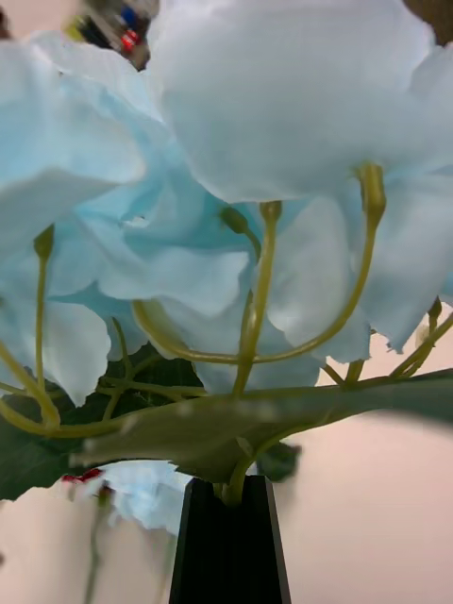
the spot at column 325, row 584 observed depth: 285mm.
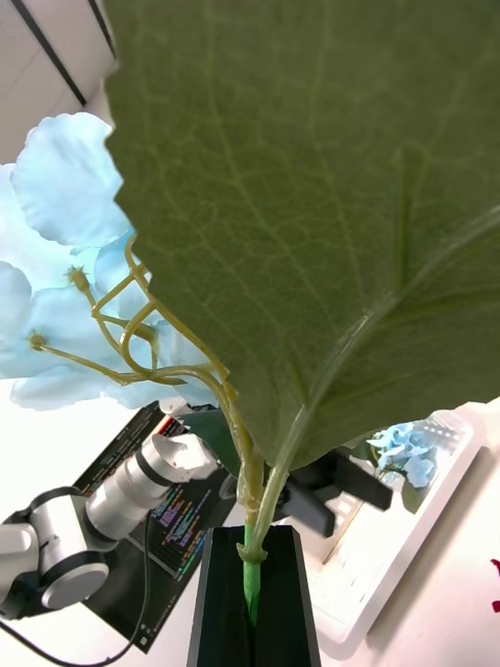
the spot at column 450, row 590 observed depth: 451mm.
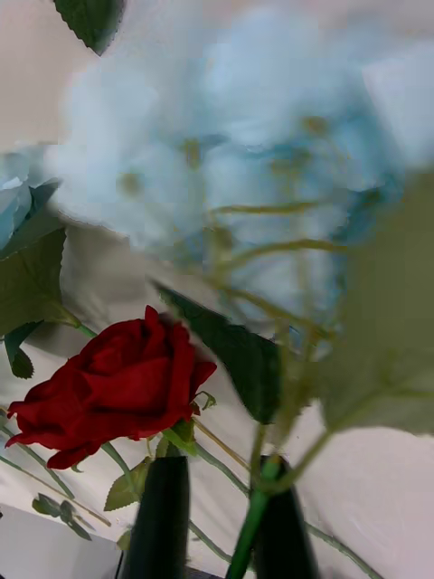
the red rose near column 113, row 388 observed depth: 180mm.
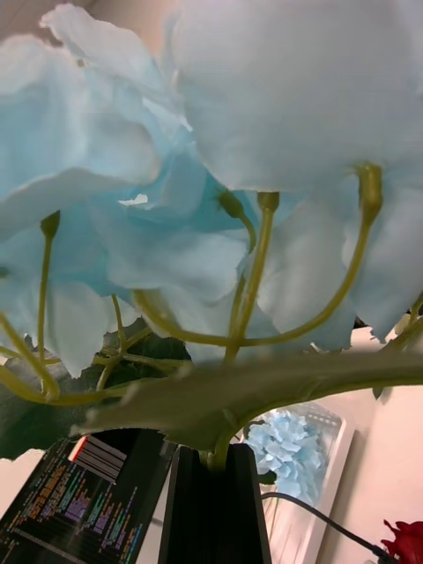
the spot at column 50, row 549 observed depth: 1511mm.
